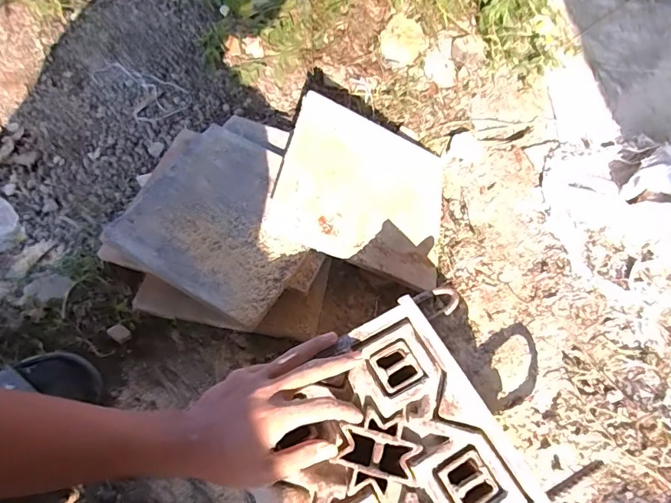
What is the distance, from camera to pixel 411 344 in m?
0.473

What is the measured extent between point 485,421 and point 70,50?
930mm

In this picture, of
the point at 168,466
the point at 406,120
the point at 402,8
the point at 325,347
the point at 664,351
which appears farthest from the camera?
the point at 402,8

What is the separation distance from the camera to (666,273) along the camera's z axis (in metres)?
0.649

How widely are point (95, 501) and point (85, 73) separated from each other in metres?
0.716

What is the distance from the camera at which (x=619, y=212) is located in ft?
2.267

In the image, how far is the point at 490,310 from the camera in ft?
2.077

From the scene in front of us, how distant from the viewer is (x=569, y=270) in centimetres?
65.6

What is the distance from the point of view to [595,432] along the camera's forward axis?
546 mm

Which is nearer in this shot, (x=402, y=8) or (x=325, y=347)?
(x=325, y=347)

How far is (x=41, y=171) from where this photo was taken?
29.61 inches

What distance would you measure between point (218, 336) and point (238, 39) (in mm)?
564

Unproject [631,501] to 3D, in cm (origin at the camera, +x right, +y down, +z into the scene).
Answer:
(33.2, 28.0, 51.1)

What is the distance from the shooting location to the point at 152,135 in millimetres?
775

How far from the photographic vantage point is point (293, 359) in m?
0.443

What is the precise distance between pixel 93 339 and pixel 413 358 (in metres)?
0.429

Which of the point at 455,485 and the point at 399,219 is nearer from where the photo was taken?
the point at 455,485

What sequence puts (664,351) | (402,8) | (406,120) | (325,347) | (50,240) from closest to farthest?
(325,347) → (664,351) → (50,240) → (406,120) → (402,8)

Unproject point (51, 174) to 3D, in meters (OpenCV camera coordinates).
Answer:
(-0.468, -0.127, 0.751)

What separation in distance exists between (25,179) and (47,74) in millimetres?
216

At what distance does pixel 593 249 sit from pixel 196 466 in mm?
597

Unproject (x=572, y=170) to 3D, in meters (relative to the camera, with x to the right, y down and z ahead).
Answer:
(0.383, -0.131, 0.735)

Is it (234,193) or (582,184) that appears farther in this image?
(582,184)
